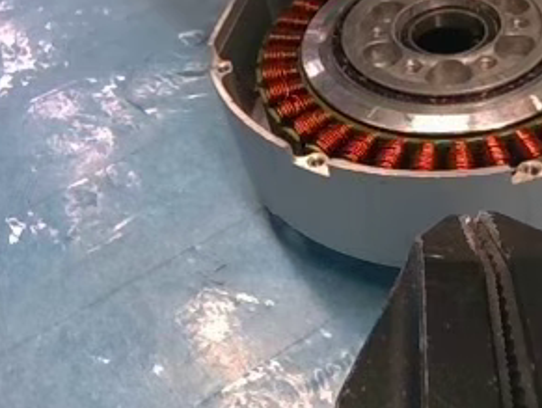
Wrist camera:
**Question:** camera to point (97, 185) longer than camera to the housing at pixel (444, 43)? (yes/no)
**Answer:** Yes

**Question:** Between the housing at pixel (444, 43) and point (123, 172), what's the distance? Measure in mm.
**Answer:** Approximately 81mm

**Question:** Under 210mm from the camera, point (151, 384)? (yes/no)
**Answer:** Yes

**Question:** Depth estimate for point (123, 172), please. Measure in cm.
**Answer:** Approximately 18.0cm

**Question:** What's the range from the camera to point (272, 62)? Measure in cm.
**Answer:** Approximately 15.2cm

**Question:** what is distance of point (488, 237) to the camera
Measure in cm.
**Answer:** Approximately 8.4cm

